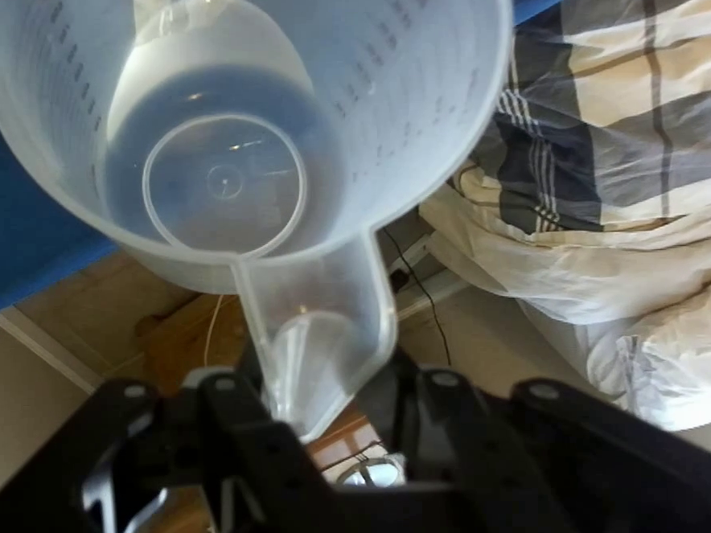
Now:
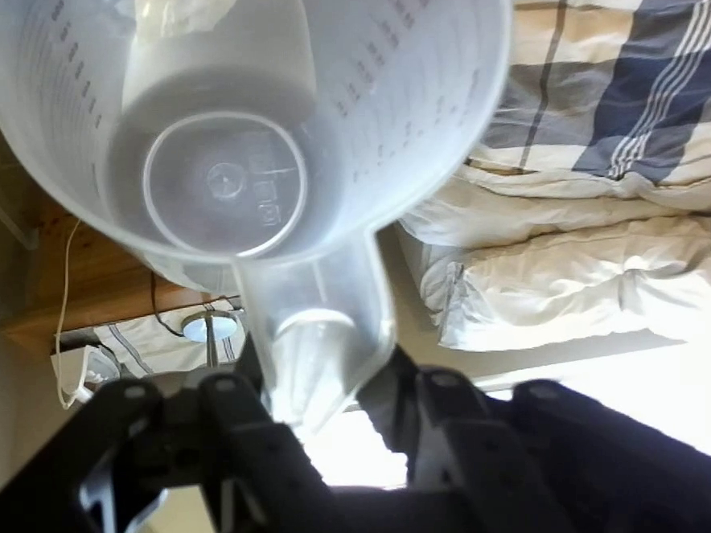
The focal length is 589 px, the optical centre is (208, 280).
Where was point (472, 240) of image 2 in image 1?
[637, 307]
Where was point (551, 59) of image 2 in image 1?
[658, 102]
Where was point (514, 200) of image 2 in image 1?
[671, 252]
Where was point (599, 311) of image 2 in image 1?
out of view
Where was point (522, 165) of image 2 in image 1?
[665, 213]
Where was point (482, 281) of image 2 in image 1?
[671, 348]
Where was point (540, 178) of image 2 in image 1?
[690, 220]
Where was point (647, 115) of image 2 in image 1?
out of view
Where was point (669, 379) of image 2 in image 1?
out of view
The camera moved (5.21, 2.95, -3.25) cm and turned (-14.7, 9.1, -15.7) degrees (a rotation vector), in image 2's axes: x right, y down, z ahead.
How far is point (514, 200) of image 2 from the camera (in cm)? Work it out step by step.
Match in image 1: (671, 252)
Lens distortion: small
With the camera's turn undone = (671, 252) rotated by (14.7, -9.1, 15.7) degrees = (553, 215)
Parallax in x = 553 - 514 = 39 px
Pixels from centre = 553 - 208 = 345 px
Depth = (focal length * move right - pixels from centre * move ahead) / parallax = (589 * 5.21 - 345 * (-3.25)) / 39 = (3068.69 - (-1121.25)) / 39 = 4189.94 / 39 = 107.4 cm
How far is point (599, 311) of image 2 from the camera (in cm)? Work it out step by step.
Match in image 1: out of view, so can't triangulate
Estimated depth: about 131.9 cm
